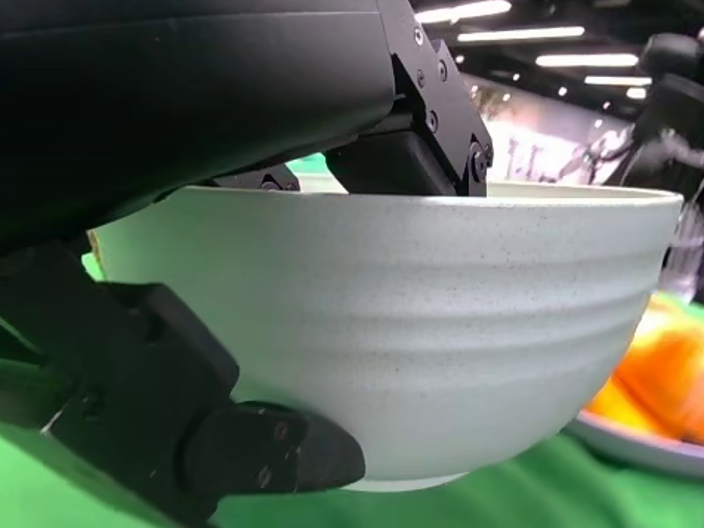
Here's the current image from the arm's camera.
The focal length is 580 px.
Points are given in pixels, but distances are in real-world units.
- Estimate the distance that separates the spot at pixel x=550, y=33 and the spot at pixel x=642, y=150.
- 582.8 centimetres
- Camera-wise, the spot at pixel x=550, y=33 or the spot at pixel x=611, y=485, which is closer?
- the spot at pixel x=611, y=485
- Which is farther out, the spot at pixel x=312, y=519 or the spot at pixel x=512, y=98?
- the spot at pixel x=512, y=98
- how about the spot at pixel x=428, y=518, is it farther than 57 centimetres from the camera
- no
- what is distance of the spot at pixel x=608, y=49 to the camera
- 529.5 centimetres
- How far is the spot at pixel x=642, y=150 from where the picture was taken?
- 31.7 centimetres
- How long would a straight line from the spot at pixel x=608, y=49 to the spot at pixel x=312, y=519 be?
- 601.9 centimetres
